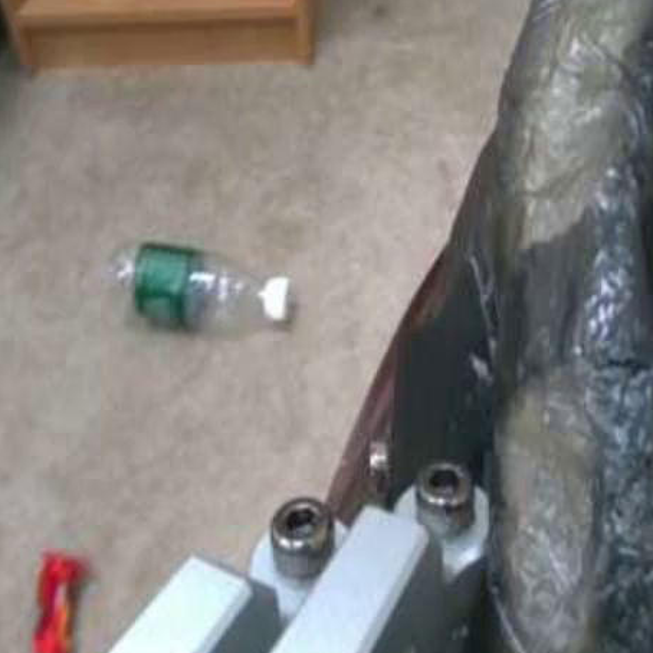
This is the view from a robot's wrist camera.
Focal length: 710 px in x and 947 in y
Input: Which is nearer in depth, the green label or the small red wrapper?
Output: small red wrapper
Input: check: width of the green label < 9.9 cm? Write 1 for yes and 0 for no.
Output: 1
